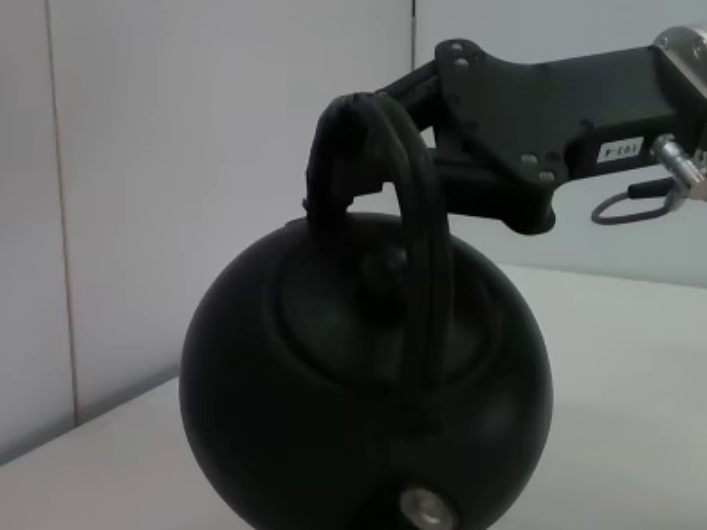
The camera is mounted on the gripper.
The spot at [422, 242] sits 12.3 inches from the camera.
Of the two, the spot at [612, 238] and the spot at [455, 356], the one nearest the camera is the spot at [455, 356].
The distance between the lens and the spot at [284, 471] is 12.9 inches.
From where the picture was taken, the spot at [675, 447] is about 22.4 inches away.
